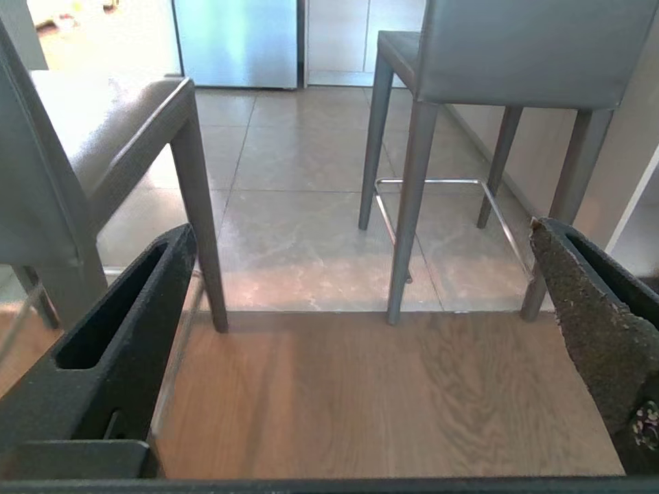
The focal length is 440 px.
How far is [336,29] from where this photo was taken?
7.593ft

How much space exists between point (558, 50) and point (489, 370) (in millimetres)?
633

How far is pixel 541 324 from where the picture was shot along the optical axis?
107.4 cm

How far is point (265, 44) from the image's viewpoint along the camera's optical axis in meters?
2.265

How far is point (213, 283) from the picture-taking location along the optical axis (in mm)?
911

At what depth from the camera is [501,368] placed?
0.963 meters

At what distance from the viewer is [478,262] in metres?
1.265

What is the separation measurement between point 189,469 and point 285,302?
1.437ft

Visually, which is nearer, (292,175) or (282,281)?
(282,281)

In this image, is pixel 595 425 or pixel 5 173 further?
pixel 595 425

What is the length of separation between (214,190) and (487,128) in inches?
43.03

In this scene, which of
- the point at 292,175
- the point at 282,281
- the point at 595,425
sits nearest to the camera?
the point at 595,425

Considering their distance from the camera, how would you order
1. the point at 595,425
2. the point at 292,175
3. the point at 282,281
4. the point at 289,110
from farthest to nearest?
the point at 289,110 → the point at 292,175 → the point at 282,281 → the point at 595,425

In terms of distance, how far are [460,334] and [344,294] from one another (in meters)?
0.296

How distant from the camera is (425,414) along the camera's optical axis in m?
0.869

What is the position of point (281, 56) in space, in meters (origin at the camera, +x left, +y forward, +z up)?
(0.246, 2.300, 0.981)

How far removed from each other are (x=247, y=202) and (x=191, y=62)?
4.077ft

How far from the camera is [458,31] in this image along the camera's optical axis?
69.8 cm

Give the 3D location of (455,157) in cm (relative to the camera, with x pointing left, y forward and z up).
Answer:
(-51.9, 182.5, 36.6)

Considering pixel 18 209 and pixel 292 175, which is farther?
pixel 292 175

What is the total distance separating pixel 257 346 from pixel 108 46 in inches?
113.18

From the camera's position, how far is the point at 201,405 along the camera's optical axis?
0.865 m

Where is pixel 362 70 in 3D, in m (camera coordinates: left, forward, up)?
(-0.183, 2.451, 0.970)
